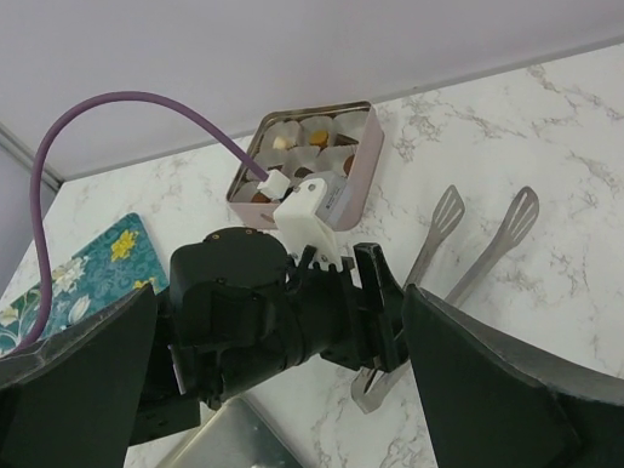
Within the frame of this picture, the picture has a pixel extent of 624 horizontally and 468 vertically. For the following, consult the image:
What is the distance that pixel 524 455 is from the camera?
0.254 ft

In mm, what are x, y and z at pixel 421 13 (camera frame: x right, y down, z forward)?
(147, -297, 645)

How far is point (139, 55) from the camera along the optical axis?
74.1cm

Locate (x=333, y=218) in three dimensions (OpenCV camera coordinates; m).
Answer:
(0.016, -0.011, 0.357)

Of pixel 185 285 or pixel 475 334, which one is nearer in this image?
pixel 475 334

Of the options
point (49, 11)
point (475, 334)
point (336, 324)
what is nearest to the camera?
point (475, 334)

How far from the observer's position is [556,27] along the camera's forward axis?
0.644 metres

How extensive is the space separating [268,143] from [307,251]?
39.8 centimetres

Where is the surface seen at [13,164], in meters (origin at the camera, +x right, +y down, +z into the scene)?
(-0.624, -0.146, 0.947)

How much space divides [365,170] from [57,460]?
565 mm

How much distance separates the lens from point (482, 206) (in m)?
0.553

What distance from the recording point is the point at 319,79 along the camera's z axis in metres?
0.747

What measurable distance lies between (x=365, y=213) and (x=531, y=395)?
542 mm

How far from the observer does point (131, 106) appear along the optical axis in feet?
2.729

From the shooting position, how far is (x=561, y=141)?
0.564 meters

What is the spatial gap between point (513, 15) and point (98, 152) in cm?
77.6

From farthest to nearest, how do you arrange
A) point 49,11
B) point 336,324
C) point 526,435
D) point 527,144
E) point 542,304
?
point 49,11 → point 527,144 → point 542,304 → point 336,324 → point 526,435

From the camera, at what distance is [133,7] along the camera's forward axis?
0.672 meters

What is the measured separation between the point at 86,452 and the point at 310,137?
2.107 feet

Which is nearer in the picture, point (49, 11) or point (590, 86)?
point (590, 86)

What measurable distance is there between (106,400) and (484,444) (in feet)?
0.269

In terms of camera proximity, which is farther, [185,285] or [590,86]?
[590,86]

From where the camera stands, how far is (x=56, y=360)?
8.6 cm
